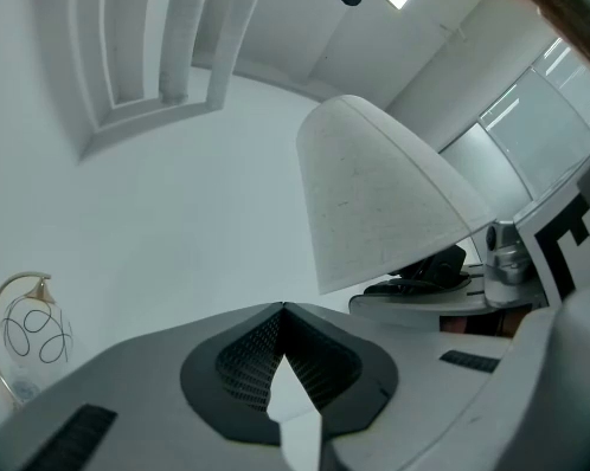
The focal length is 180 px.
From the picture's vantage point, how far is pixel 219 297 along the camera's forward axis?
45.8 centimetres

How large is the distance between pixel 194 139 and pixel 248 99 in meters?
0.560

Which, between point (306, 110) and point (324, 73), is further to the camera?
point (324, 73)

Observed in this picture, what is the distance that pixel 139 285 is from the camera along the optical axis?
36.8cm

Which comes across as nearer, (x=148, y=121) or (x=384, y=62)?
(x=148, y=121)

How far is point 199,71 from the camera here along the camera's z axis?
0.856 metres

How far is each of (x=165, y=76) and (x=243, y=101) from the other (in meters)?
0.494

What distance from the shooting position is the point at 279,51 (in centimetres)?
146.7

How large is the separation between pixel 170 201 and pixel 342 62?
2.935m

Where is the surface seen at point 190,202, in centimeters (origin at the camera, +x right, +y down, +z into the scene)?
(-34.3, -10.0, 52.2)

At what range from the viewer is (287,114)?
1.033 metres

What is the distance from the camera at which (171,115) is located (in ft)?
2.013

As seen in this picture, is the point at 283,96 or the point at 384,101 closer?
the point at 283,96

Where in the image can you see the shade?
[372,194]

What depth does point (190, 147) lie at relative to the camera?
1.966 ft

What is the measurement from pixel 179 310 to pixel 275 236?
372mm

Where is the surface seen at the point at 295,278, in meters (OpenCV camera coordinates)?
(0.002, 0.143, 0.586)

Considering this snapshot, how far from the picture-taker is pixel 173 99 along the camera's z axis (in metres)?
0.624
